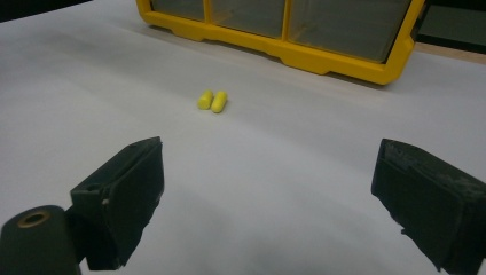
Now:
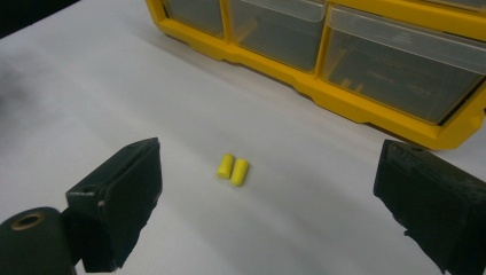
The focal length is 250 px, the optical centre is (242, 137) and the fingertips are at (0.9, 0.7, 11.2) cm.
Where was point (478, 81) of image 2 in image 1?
[404, 12]
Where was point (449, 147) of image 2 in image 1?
[395, 77]
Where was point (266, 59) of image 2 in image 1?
[240, 32]
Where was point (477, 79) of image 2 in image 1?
[404, 10]
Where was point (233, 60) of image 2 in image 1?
[211, 37]
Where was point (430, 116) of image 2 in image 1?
[377, 57]
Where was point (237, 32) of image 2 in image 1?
[215, 16]
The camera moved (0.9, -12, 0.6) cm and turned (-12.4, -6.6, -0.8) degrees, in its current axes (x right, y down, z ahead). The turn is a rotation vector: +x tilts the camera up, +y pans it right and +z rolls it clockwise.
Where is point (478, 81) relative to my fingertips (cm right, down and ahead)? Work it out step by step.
In image 1: (404, 12)
Lens distortion: small
With the camera's turn undone = (404, 12) rotated by (12.4, 6.6, 0.8) degrees = (483, -80)
Disparity in y = -80 - 81 = -161 px
Pixels from centre = -80 - 137 = -217 px
Depth = (focal length * move down - pixels from centre * move ahead) / disparity = (250 * (-12) - (-217) * 0.6) / (-161) = (-3000 - (-130.2)) / (-161) = -2869.8 / (-161) = 17.8 cm
Right of the camera = (x - centre x) * depth / focal length = (478 - 242) * 17.8 / 250 = 16.8 cm
Down from the camera = (y - centre y) * depth / focal length = (81 - 137) * 17.8 / 250 = -4.0 cm
Offset = (right, down, depth) - fingertips = (16.8, -4.0, 17.8) - (0.9, 0.7, 11.2) = (15.9, -4.7, 6.6) cm
If I closed now, would that point be between the fingertips? no
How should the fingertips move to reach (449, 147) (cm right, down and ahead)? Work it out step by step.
In image 1: (395, 77)
Lens distortion: small
With the camera's turn undone = (395, 77) rotated by (12.4, 6.6, 0.8) degrees = (455, 10)
Disparity in y = 10 - 147 = -137 px
Pixels from centre = 10 - 137 = -127 px
Depth = (focal length * move down - pixels from centre * move ahead) / disparity = (250 * (-12) - (-127) * 0.6) / (-137) = (-3000 - (-76.2)) / (-137) = -2923.8 / (-137) = 21.3 cm
Right of the camera ~ 17.9 cm
Down from the camera ~ 0.9 cm
Offset = (right, down, depth) - fingertips = (17.9, 0.9, 21.3) - (0.9, 0.7, 11.2) = (17.0, 0.2, 10.1) cm
If I closed now, would that point be between the fingertips? no
